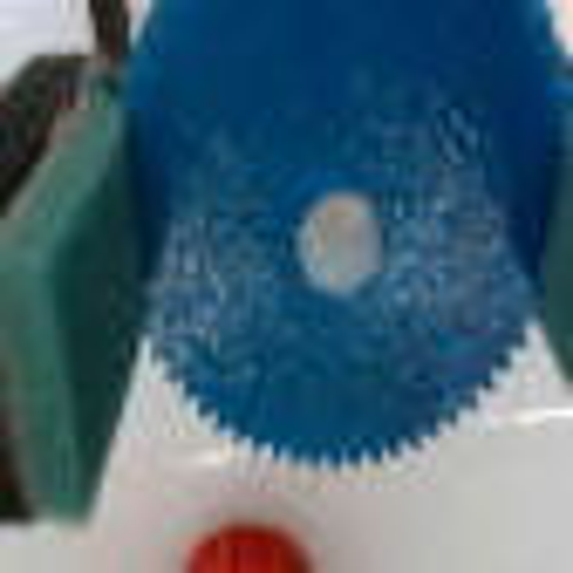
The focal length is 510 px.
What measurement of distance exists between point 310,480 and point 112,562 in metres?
0.195

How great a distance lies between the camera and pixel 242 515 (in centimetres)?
36.9

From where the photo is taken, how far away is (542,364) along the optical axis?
33.4cm

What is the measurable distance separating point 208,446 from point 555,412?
0.258 metres

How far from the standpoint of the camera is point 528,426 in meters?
0.346

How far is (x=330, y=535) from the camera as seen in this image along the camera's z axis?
37.4 cm

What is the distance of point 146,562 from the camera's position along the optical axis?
0.390 metres

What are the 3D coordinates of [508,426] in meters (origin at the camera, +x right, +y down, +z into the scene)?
(0.158, 0.100, 0.343)

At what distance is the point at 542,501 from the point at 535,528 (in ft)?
0.089

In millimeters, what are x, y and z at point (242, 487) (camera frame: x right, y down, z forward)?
(-35, 148, 363)

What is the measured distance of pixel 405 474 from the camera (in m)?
0.355

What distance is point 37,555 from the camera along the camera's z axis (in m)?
0.388

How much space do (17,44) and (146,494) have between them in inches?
13.69

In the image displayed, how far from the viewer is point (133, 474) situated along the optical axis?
36.7 cm
